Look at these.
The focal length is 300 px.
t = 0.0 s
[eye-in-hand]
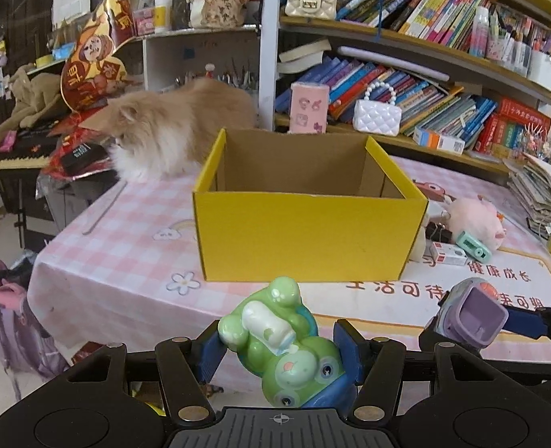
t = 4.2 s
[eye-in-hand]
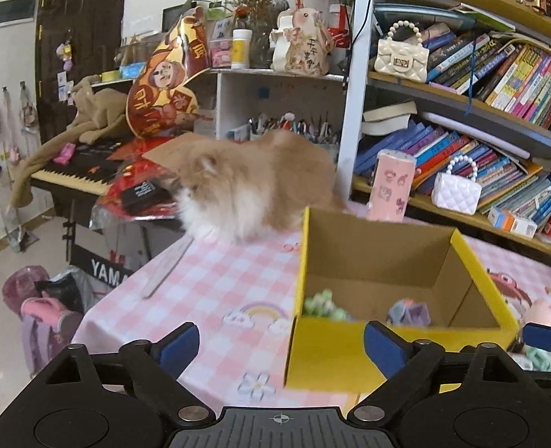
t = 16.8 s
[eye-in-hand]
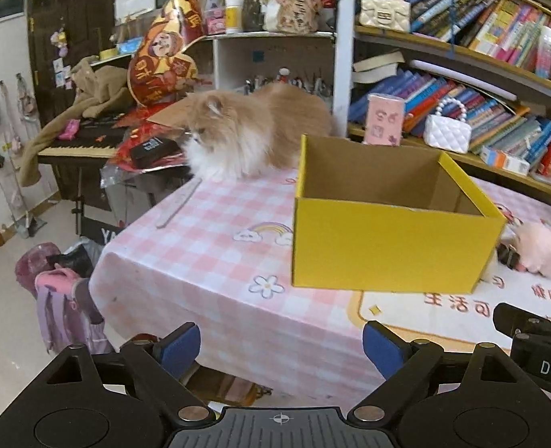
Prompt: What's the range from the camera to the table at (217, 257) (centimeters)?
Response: 38.8

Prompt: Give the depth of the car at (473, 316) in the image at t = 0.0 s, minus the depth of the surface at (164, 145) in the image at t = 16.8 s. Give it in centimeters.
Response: -49.0

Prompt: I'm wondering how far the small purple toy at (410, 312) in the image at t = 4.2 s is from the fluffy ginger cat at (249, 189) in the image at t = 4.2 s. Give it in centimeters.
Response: 32.2

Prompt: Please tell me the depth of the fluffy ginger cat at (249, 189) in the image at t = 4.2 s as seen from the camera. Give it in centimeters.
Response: 51.1

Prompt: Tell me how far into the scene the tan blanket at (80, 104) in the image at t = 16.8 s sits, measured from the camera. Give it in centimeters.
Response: 98.8

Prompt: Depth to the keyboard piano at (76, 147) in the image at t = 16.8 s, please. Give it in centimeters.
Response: 85.4

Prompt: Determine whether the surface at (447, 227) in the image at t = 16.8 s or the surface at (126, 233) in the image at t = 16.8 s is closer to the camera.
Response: surface at (447, 227) in the image at t = 16.8 s

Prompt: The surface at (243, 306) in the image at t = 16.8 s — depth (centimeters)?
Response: 32.4

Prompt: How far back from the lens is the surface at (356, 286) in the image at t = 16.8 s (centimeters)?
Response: 33.3

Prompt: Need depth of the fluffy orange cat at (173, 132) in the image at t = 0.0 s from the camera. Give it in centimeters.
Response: 52.4

